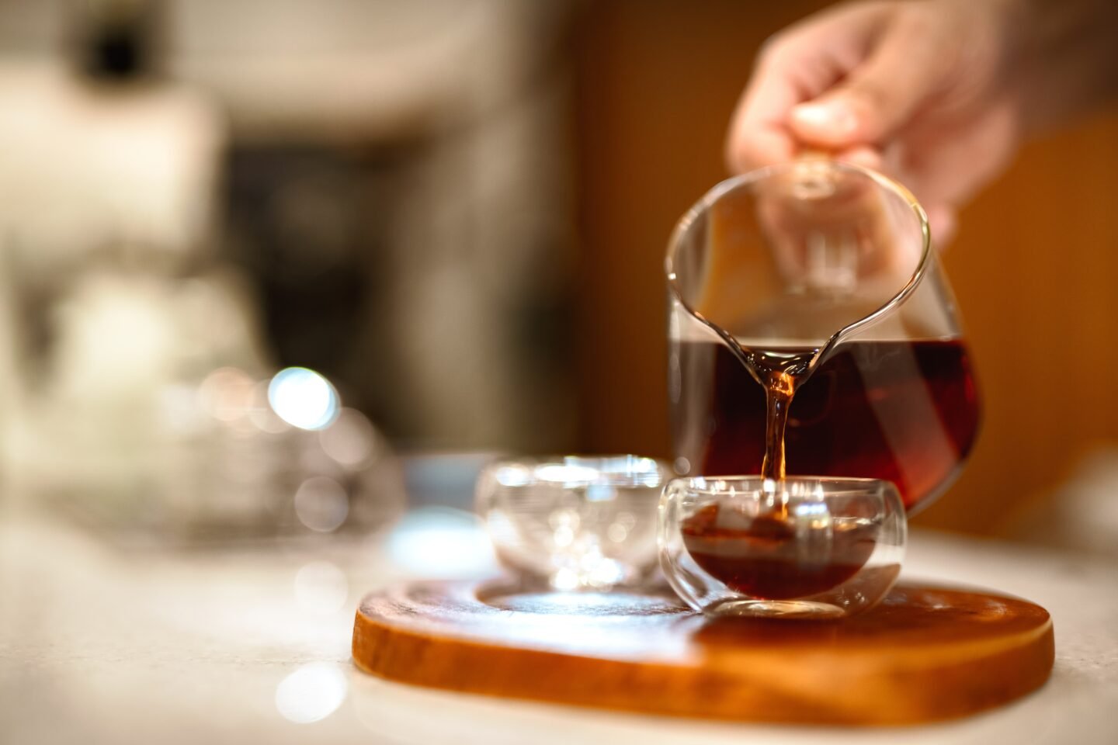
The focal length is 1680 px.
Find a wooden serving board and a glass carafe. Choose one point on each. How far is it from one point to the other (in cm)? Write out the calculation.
Wooden serving board: pixel (711, 655), depth ≈ 44.9 cm
Glass carafe: pixel (817, 334), depth ≈ 59.0 cm
Difference across the image ≈ 10.2 cm
Depth difference = 59.0 - 44.9 = 14.1 cm
Distance = sqrt(difference across the image^2 + depth difference^2) = sqrt(10.2^2 + 14.1^2) = 17.4 cm
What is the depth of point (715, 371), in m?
0.575
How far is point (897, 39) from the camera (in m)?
0.683
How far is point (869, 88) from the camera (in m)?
0.656
